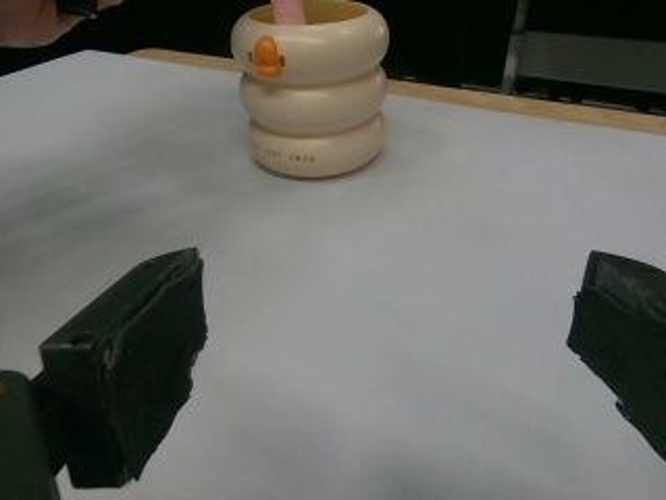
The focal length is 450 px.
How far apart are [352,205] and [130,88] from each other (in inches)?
13.10

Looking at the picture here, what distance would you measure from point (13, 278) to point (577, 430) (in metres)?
0.28

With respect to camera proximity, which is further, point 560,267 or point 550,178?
point 550,178

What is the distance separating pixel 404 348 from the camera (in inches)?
7.84

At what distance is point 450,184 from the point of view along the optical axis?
304 mm

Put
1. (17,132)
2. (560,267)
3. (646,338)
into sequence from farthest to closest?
(17,132), (560,267), (646,338)

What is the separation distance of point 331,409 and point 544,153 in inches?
10.23

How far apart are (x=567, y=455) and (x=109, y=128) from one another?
41.6 cm

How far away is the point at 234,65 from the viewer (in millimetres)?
568

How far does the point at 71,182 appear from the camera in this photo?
13.01 inches

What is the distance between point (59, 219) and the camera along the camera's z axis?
0.959 ft

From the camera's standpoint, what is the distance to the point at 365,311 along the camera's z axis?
217 millimetres

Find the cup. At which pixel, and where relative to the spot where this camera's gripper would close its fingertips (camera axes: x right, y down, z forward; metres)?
(311, 88), offset (-0.024, -0.105, 0.165)

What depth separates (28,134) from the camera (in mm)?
403

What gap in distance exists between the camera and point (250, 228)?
0.28 m

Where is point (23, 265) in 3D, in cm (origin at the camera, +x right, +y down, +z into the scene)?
(-17.4, 0.9, 25.7)

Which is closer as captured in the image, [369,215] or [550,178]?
[369,215]

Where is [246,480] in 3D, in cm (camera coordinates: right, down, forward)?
(-3.0, 8.0, 15.8)
